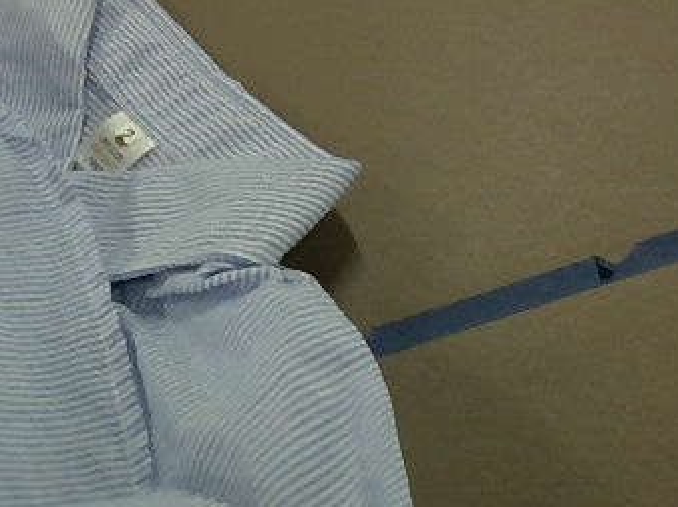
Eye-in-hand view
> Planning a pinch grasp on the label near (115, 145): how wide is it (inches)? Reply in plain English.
About 0.9 in, judging by the image.
